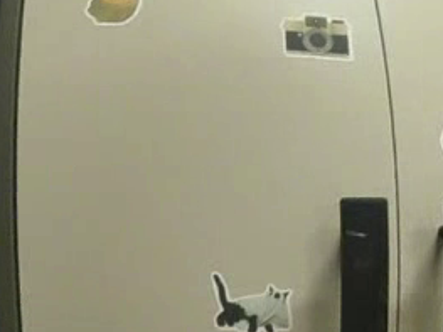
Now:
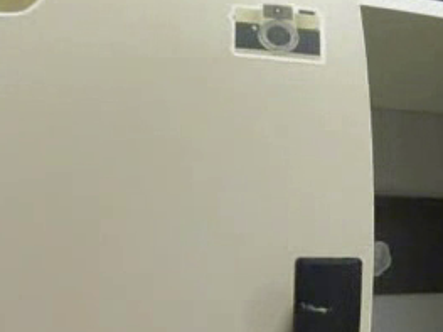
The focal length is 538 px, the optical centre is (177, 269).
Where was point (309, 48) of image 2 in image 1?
[341, 49]
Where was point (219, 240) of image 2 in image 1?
[283, 193]
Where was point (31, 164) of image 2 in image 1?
[138, 139]
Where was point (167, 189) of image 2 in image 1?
[242, 156]
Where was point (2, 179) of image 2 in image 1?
[115, 151]
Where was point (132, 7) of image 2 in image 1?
[206, 20]
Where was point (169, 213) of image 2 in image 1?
[245, 173]
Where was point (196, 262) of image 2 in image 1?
[266, 209]
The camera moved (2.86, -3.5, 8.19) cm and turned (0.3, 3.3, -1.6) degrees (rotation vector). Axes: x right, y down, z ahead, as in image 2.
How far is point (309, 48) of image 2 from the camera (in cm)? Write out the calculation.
In image 1: (341, 49)
Lens distortion: too large to triangulate
Estimated depth ≈ 24.6 cm
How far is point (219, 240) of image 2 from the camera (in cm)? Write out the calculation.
In image 1: (283, 193)
Lens distortion: too large to triangulate
Estimated depth ≈ 25.0 cm
